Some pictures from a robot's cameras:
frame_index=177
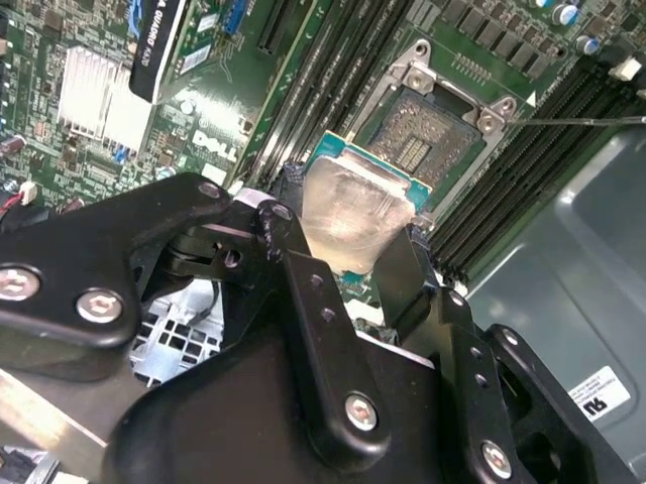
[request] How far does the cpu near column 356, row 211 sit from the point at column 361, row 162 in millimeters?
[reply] 18
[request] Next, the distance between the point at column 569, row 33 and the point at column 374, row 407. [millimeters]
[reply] 210
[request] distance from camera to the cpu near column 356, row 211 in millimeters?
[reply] 144
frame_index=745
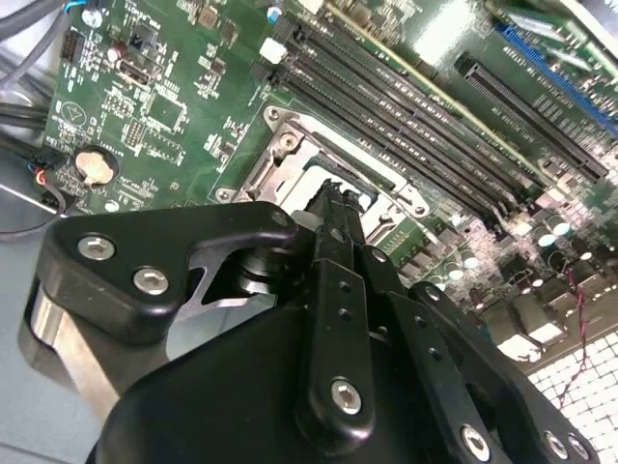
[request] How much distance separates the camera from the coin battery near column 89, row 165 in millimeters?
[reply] 203
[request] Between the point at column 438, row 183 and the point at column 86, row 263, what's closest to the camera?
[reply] point at column 86, row 263
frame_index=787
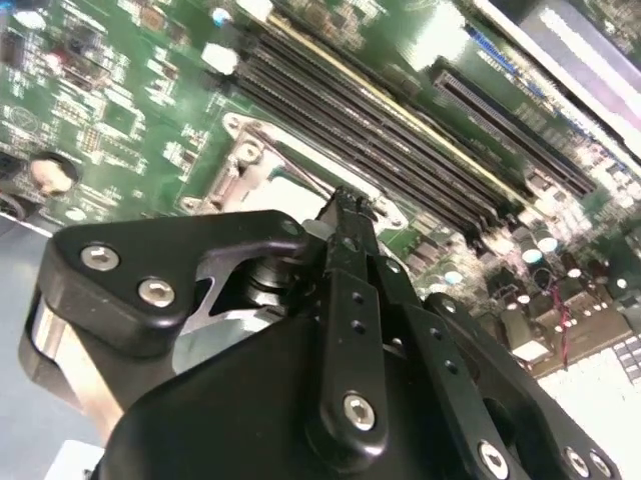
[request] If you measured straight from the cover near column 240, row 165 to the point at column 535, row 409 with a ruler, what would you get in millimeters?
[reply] 149
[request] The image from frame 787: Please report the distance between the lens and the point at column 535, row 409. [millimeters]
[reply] 86
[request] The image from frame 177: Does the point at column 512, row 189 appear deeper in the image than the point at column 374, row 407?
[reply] Yep.
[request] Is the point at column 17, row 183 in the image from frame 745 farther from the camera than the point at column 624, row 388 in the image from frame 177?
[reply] Yep.
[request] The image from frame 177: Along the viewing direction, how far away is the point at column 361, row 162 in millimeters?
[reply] 137
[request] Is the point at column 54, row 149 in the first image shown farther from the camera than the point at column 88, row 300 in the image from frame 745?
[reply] Yep.
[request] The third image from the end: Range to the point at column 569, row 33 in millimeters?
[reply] 190
